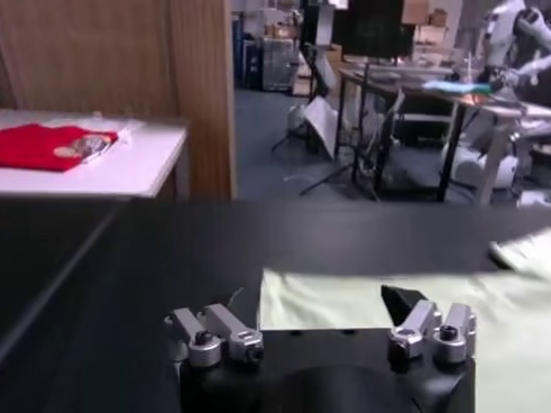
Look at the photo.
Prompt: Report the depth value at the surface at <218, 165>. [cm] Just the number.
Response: 110.5

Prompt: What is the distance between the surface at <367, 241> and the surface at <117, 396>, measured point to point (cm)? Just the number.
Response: 35.4

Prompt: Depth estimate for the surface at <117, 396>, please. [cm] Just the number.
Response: 30.2

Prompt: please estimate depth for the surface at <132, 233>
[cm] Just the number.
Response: 52.2

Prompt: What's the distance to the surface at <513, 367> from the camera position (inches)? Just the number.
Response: 12.8

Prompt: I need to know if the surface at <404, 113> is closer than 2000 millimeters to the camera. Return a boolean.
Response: False

